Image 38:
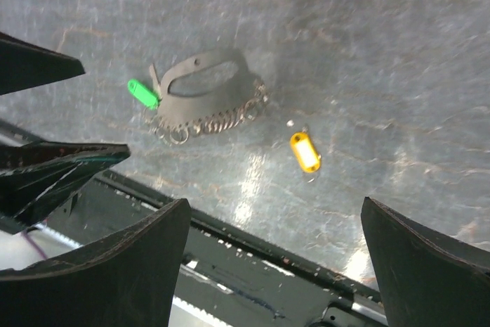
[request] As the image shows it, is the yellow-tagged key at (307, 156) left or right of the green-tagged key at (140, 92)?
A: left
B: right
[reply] B
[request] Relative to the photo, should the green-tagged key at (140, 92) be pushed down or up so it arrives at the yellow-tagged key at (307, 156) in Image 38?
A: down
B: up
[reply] A
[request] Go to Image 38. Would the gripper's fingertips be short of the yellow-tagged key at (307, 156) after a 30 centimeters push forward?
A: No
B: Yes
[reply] A
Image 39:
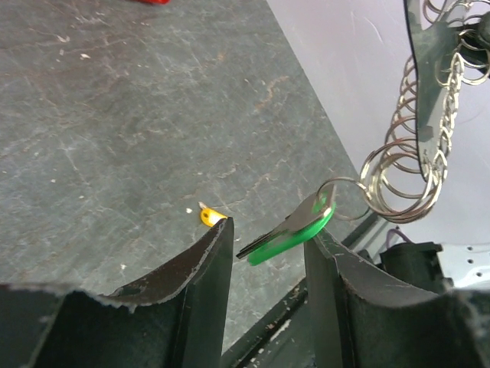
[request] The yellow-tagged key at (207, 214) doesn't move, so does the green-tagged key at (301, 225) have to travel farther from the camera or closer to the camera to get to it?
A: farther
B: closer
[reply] A
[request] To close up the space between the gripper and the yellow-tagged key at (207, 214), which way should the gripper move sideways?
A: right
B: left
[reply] B
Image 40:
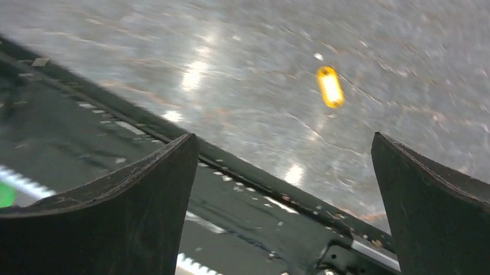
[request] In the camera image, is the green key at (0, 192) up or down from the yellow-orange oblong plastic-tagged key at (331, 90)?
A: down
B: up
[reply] A
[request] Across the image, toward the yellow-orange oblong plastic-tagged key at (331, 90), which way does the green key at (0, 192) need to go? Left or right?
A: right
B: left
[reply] A
